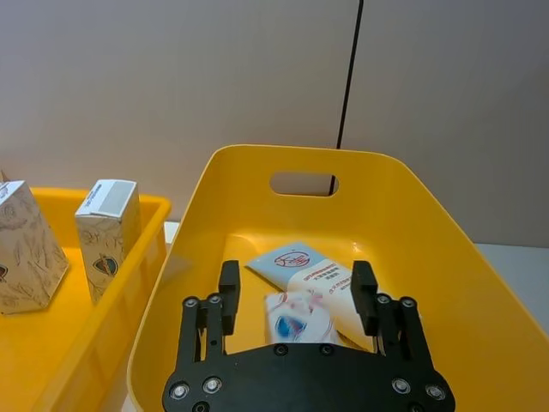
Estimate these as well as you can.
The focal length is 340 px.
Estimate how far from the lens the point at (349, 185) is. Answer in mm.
394 millimeters.
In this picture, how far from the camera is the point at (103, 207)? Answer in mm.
267 millimeters.
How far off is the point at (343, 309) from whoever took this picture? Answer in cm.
28.7 centimeters.
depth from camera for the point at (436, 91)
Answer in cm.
34.9 centimeters.
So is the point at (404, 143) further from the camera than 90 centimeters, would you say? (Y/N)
N.
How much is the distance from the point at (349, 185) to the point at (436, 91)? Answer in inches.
5.3 inches.
